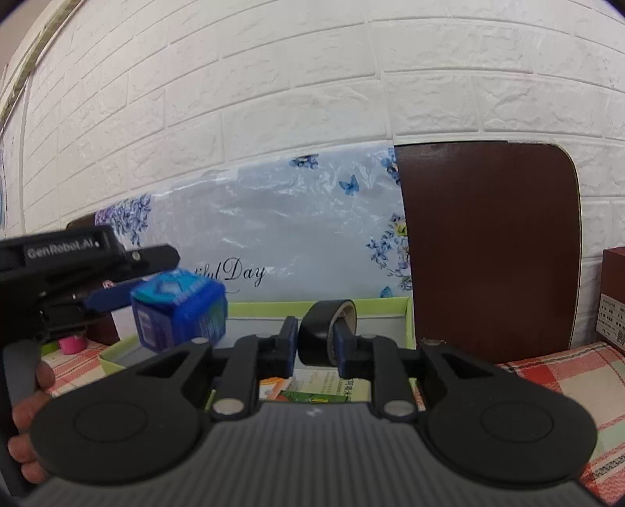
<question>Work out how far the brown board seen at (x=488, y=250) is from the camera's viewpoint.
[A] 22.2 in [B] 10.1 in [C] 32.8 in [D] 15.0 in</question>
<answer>B</answer>
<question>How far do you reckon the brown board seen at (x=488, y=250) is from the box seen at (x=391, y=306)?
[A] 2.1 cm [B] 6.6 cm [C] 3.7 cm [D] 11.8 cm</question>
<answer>D</answer>
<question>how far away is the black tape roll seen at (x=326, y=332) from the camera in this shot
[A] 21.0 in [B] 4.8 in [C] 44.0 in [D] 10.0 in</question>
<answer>B</answer>
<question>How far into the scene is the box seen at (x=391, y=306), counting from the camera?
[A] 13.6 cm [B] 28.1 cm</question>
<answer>B</answer>
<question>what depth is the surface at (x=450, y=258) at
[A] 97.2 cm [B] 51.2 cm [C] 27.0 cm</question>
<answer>C</answer>
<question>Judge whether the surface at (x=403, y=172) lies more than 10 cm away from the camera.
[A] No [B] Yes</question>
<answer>B</answer>
